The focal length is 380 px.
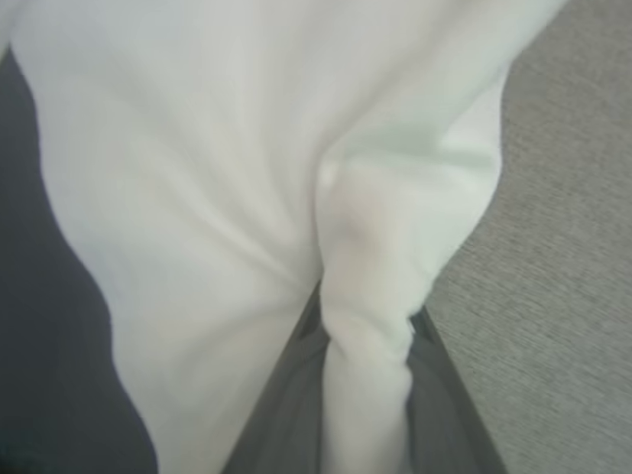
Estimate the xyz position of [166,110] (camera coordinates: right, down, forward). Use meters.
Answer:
(-0.050, -0.043, 0.134)

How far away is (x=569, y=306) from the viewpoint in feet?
0.413

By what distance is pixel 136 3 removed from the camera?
0.136m

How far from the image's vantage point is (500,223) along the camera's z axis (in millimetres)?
130

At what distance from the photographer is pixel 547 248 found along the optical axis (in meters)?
0.128

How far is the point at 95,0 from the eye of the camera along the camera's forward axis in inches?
5.39

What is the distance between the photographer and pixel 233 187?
0.412ft

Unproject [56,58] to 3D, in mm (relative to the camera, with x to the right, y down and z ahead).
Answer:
(-89, -62, 138)

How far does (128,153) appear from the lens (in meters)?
0.135

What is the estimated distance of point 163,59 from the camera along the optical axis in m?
0.135

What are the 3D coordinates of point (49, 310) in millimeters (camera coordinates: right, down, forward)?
(-90, 25, 133)

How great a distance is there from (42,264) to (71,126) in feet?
0.158

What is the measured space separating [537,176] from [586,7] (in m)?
0.071

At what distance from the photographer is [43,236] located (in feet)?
0.448

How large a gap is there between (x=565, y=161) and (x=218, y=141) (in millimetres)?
122

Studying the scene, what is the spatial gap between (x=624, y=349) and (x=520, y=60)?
11.2 centimetres

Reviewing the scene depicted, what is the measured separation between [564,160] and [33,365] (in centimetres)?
19.7

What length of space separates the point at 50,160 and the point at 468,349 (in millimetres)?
160
